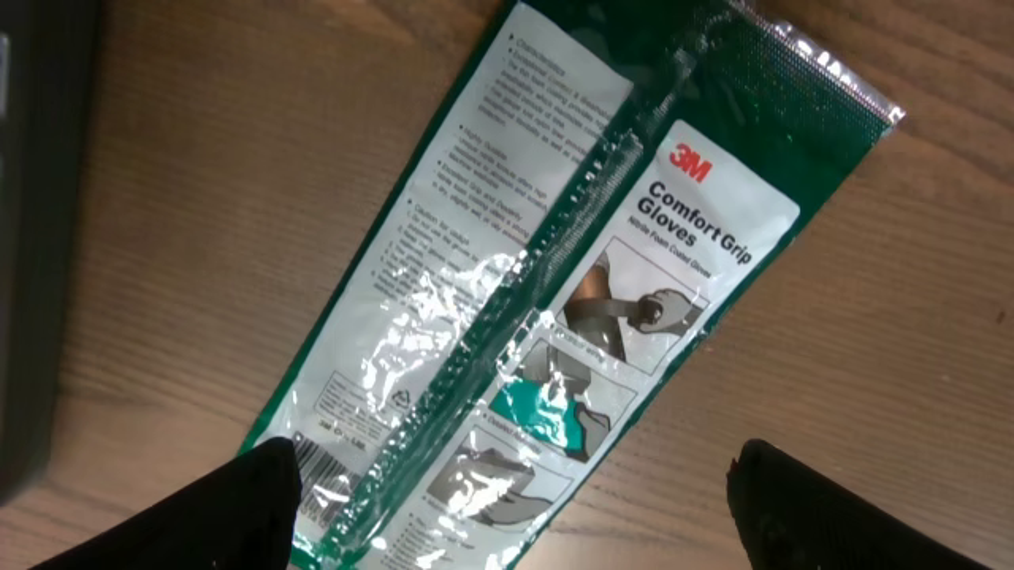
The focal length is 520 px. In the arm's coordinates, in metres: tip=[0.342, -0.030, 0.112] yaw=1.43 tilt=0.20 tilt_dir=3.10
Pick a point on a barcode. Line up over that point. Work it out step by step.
Barcode: at (328, 477)
Going straight down, the gripper lands at: (514, 305)
Error right in the image ~ -0.080 m
Error up in the image ~ -0.082 m
Image right, in the arm's axes = (cos(yaw), sin(yaw)) = (cos(1.43), sin(1.43)) = (0.140, 0.990)
Image up, in the arm's axes = (-sin(yaw), cos(yaw)) = (-0.990, 0.140)
Move = error right * image right + error up * image up = -0.080 * (0.140, 0.990) + (-0.082) * (-0.990, 0.140) = (0.070, -0.091) m
Goal = tip + move = (0.342, -0.030) + (0.070, -0.091) = (0.412, -0.121) m
Distance to move = sqrt(0.070**2 + (-0.091)**2) = 0.115 m
Lined up already (within 0.02 m)? 0.115 >= 0.02, so no
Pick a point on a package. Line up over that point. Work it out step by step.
Package: at (653, 129)
Going straight down, the gripper lands at: (514, 305)
Error right in the image ~ 0.047 m
Error up in the image ~ 0.065 m
Image right, in the arm's axes = (cos(yaw), sin(yaw)) = (cos(1.43), sin(1.43)) = (0.140, 0.990)
Image up, in the arm's axes = (-sin(yaw), cos(yaw)) = (-0.990, 0.140)
Move = error right * image right + error up * image up = 0.047 * (0.140, 0.990) + 0.065 * (-0.990, 0.140) = (-0.058, 0.056) m
Goal = tip + move = (0.342, -0.030) + (-0.058, 0.056) = (0.284, 0.026) m
Distance to move = sqrt((-0.058)**2 + 0.056**2) = 0.081 m
Lined up already (within 0.02 m)? 0.081 >= 0.02, so no
